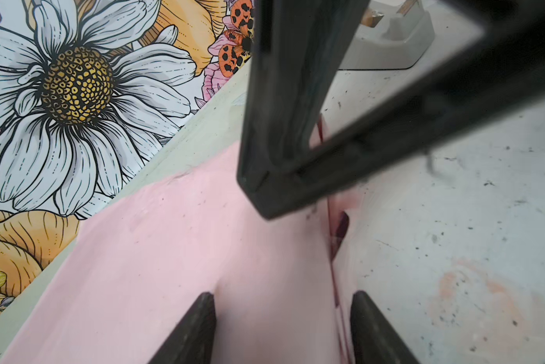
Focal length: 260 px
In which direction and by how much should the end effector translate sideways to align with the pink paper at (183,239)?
49 millimetres to the left
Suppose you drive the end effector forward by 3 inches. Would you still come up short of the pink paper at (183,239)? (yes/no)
no
